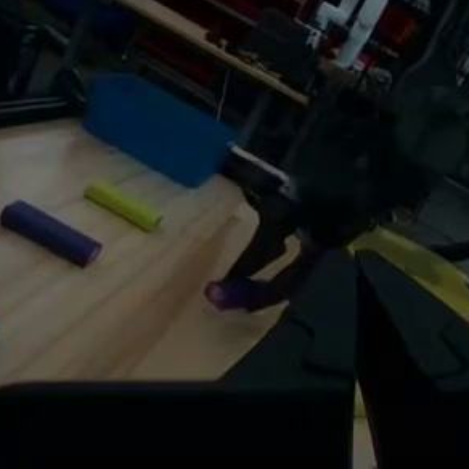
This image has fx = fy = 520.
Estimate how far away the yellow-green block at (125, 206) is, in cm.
52.0
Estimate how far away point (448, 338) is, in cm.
6.7
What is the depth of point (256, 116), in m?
3.099
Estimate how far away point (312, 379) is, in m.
0.057
